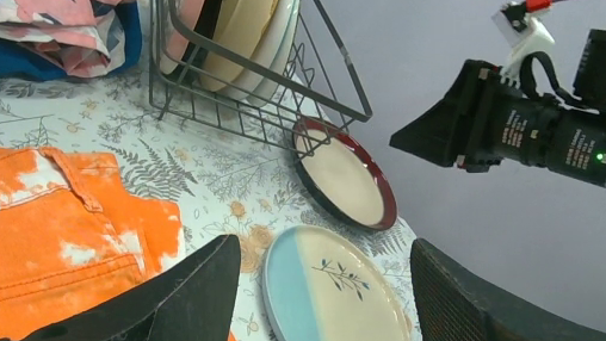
> Is the orange cloth @ (53, 237) on the gripper's right or left side? Tell me briefly.
Pretty sure it's left.
> Teleop check — nudging the hand 0.033 meters forward, would it still be short of the orange cloth @ (53, 237)? Yes or no?
yes
